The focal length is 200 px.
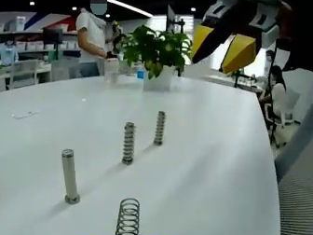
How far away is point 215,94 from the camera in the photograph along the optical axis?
1.109 meters

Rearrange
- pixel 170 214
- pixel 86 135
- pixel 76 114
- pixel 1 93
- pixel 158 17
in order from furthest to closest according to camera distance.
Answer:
pixel 158 17 → pixel 1 93 → pixel 76 114 → pixel 86 135 → pixel 170 214

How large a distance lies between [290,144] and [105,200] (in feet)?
1.187

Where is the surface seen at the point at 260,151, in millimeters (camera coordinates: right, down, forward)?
(226, 64, 379)

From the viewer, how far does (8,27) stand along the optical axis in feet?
12.813

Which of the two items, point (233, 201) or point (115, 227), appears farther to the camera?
point (233, 201)

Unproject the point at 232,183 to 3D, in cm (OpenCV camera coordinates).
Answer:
(11.0, 8.8, 25.4)

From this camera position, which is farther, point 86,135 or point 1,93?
point 1,93

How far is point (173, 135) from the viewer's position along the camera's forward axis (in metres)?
0.401

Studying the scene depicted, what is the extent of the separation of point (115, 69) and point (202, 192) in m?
1.003

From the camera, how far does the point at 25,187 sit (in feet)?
0.612

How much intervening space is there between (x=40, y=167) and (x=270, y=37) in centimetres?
33.0

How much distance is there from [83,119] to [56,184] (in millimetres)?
260

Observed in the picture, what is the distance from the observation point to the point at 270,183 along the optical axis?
0.858ft

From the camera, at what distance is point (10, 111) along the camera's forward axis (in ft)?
1.587

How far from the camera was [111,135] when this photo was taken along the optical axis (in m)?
0.368

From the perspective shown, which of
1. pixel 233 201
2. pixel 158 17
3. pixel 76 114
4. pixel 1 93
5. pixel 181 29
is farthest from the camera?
pixel 158 17

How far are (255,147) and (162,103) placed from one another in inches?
14.46

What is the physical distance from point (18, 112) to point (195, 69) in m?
4.958

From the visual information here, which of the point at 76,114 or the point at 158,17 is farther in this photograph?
the point at 158,17

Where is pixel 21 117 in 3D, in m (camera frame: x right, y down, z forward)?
(-0.347, -0.011, 0.430)

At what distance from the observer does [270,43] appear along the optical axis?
0.179 m

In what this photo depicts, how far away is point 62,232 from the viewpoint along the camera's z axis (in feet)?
0.457
